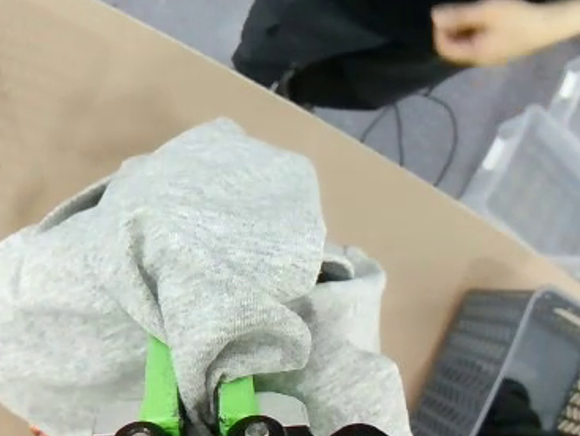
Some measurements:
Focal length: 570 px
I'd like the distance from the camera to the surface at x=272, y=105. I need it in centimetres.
55.1 centimetres.

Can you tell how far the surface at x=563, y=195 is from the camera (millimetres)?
1673 millimetres.

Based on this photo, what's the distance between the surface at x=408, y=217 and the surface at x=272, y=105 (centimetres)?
17.8 centimetres.

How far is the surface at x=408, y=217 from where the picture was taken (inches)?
23.0 inches.

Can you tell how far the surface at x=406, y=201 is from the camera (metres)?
0.584 metres.

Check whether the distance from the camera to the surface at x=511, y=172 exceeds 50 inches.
Yes.

